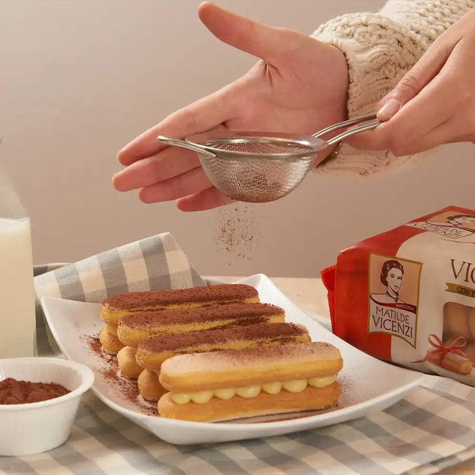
Prompt: length the white ceramic dish seen at [353, 377] please
I need it in metres.
Response: about 0.219 m

Prompt: Which one's nearer, the checkered napkin seen at [114, 277] or the ladyfinger cookie seen at [250, 382]?
Response: the ladyfinger cookie

Prompt: How much length does the ladyfinger cookie seen at [250, 382] have in metres?
Response: about 0.103 m

Prompt: the depth at the fine mesh sieve seen at [260, 158] in metres?
Response: about 0.702 m

